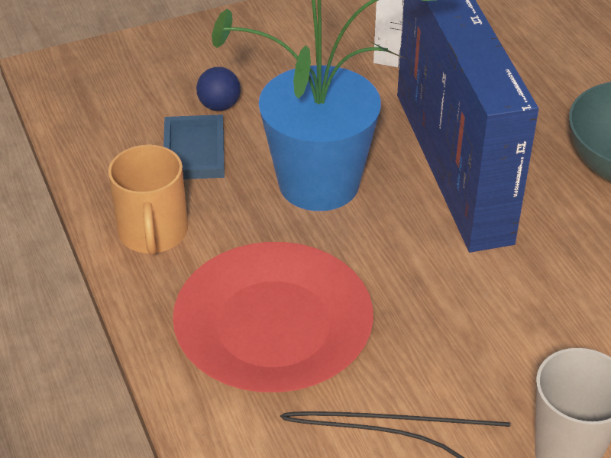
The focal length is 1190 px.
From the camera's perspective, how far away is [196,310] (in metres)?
1.282

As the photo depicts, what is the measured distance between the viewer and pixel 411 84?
1.487 m

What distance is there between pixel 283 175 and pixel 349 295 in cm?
17.6

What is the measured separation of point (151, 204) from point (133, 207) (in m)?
0.022

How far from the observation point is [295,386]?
47.24 inches

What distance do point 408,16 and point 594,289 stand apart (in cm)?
40.0

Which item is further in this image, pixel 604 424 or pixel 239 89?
pixel 239 89

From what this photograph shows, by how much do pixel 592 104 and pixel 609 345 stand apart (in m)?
0.353

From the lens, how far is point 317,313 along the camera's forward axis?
1.290m

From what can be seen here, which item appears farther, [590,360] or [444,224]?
[444,224]

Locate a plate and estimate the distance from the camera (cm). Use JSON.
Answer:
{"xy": [273, 317], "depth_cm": 128.6}

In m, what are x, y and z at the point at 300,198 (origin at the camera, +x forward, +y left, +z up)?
(1.398, 0.006, 0.035)

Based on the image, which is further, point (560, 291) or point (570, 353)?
point (560, 291)

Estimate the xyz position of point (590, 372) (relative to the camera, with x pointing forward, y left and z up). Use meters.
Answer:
(1.129, -0.270, -0.136)

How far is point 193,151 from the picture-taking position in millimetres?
1482

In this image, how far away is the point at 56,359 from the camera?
226.7 centimetres

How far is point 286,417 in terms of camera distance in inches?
46.90

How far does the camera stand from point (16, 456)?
6.930ft
